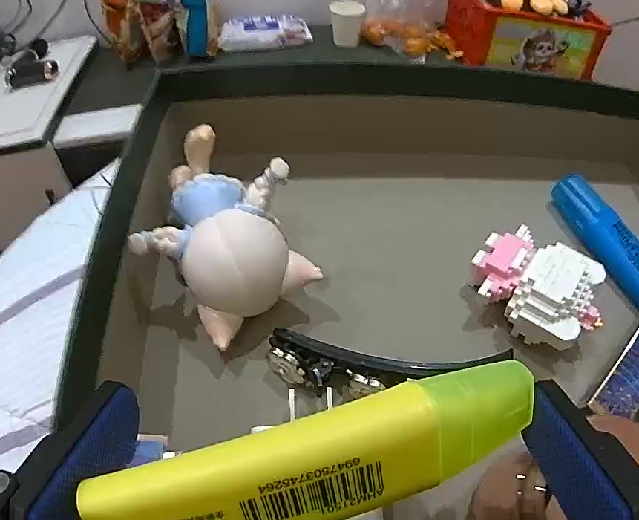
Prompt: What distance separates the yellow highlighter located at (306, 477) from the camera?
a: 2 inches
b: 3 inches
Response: b

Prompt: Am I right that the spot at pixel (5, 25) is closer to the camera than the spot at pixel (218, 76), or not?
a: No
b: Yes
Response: a

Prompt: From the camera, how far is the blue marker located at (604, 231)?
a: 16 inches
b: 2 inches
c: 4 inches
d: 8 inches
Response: d

